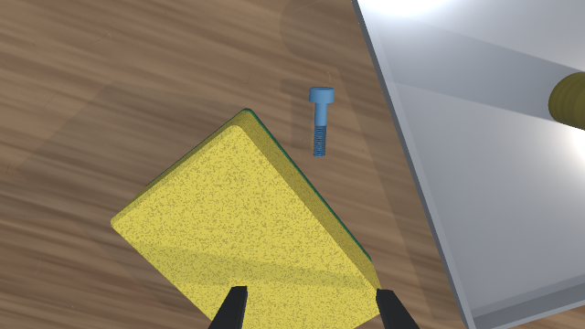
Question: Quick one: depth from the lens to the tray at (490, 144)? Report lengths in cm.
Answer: About 16.3cm.

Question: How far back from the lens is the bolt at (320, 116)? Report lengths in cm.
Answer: About 15.4cm.

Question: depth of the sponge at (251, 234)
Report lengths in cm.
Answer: About 14.0cm.

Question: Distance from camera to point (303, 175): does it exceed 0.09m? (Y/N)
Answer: Y.

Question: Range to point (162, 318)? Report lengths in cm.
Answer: About 20.4cm.

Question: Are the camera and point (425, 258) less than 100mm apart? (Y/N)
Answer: N.

